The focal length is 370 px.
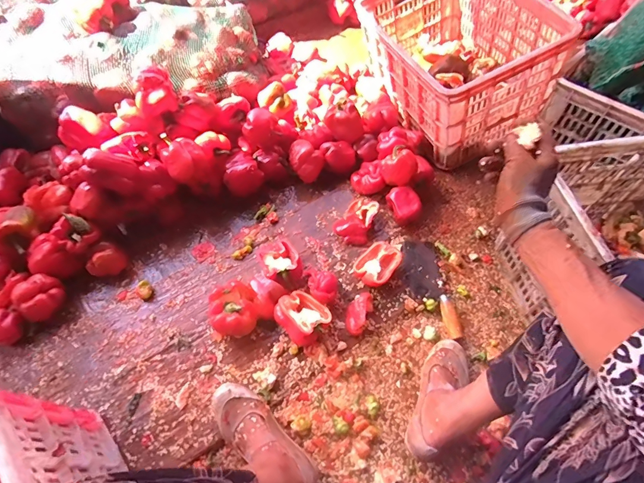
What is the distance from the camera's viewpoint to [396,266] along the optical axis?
851mm

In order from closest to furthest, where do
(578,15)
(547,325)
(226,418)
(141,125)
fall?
(547,325)
(226,418)
(141,125)
(578,15)

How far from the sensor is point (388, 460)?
679mm

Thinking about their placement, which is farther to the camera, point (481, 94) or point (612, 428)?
point (481, 94)

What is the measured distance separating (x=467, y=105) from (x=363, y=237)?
41.8cm

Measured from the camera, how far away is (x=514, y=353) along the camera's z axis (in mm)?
527

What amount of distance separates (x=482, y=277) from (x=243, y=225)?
2.023ft

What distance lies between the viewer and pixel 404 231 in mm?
959

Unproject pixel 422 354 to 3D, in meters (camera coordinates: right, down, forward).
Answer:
(0.216, 0.245, 0.799)

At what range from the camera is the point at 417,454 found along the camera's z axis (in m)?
0.632

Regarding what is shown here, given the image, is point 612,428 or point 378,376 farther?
point 378,376

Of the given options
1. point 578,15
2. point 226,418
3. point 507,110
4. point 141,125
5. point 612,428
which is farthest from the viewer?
point 578,15

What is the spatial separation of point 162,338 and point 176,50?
2.463ft

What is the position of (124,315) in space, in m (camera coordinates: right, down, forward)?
(-0.448, 0.169, 0.841)

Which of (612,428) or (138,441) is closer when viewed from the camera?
(612,428)

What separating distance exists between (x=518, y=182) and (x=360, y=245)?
519 millimetres

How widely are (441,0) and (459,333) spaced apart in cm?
108.9

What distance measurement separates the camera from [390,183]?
98.4cm

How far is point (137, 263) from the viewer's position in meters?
0.925

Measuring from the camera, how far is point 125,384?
0.760 meters

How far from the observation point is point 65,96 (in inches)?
37.14

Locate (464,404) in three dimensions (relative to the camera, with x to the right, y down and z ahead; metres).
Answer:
(0.223, 0.254, 0.578)

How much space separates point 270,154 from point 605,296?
84.0 centimetres
